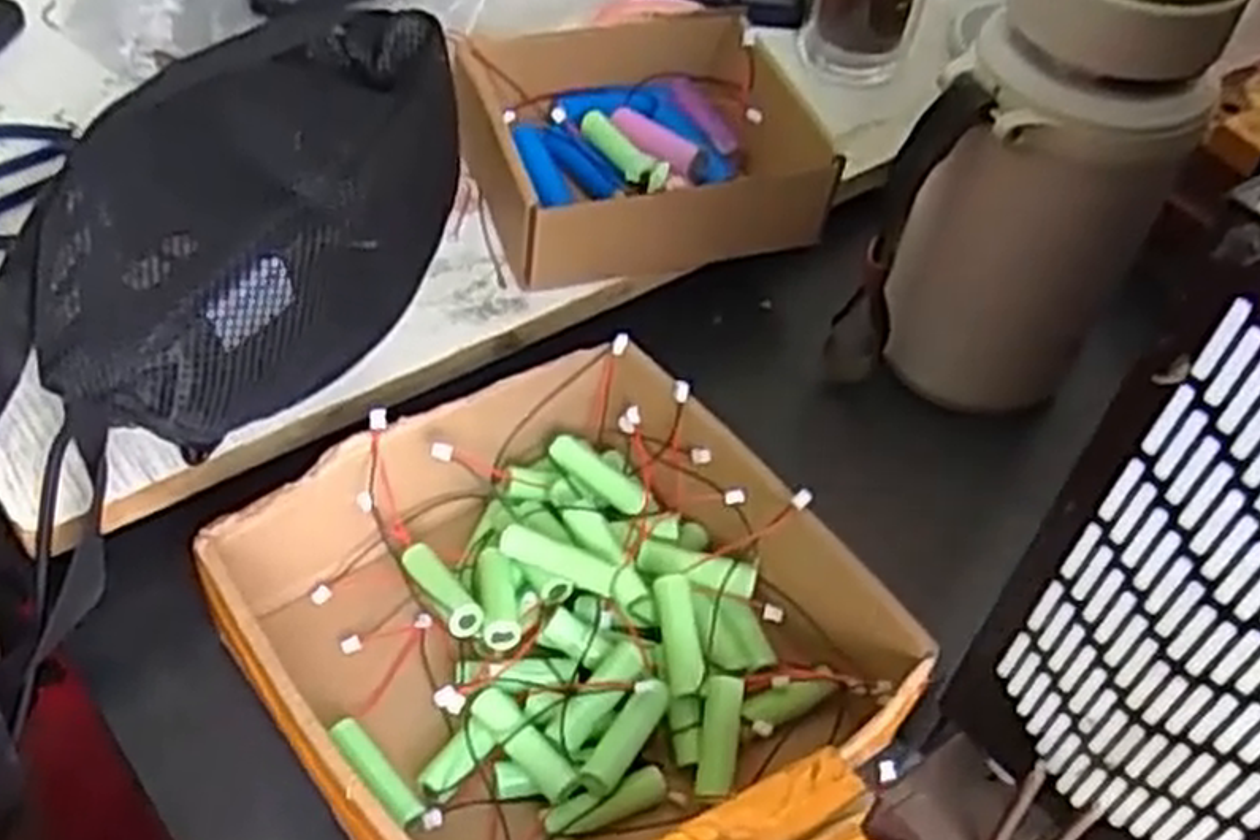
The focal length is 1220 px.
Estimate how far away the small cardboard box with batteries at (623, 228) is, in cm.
61.8
